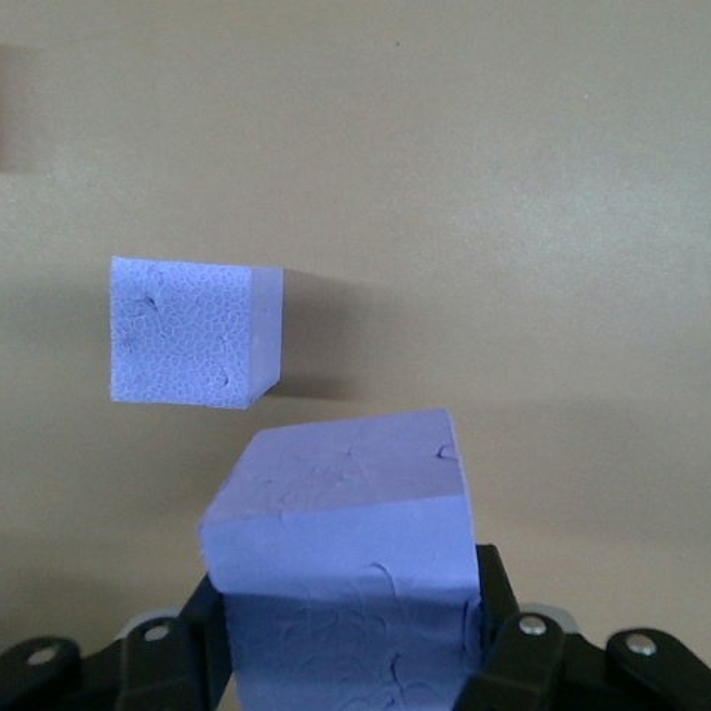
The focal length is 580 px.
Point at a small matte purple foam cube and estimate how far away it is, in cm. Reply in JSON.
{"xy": [196, 326], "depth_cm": 23.9}
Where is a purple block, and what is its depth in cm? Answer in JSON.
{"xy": [338, 536], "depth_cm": 11.8}
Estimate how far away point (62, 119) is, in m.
0.285
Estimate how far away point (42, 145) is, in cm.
28.7
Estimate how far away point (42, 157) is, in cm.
28.8
